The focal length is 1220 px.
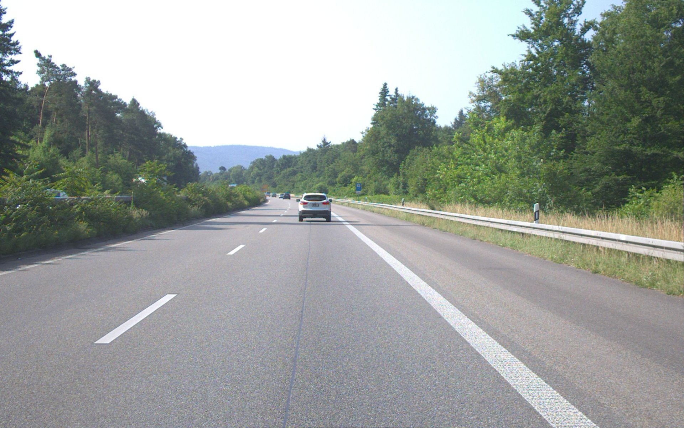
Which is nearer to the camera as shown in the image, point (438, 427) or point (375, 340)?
point (438, 427)

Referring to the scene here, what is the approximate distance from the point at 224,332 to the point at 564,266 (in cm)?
1428

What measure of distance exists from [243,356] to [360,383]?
1.85 metres

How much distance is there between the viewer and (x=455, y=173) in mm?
70966

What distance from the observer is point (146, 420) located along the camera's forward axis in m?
8.33

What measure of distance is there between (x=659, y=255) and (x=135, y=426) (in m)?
15.2

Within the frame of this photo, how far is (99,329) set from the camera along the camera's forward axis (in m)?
14.0

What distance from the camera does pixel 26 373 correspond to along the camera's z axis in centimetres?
1045

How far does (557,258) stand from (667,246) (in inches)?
306

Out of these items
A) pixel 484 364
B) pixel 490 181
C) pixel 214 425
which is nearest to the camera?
pixel 214 425

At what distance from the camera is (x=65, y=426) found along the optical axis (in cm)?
803

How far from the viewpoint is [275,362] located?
441 inches

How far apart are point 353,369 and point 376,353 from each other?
45.1 inches

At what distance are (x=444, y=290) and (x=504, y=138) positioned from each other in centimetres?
5319

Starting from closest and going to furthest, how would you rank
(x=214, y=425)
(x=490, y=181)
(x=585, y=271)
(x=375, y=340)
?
(x=214, y=425), (x=375, y=340), (x=585, y=271), (x=490, y=181)

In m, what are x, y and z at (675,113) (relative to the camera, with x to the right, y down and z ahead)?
(19.60, -5.58, 71.30)

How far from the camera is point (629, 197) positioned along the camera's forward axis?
233ft

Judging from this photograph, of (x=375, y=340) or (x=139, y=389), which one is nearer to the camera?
(x=139, y=389)

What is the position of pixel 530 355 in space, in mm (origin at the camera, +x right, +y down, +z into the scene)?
(1850, 1408, 11860)

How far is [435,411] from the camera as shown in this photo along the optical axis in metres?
8.77

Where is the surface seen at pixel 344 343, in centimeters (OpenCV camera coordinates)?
(5, 138, 1267)

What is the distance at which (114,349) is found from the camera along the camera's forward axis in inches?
474

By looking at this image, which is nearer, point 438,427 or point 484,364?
point 438,427
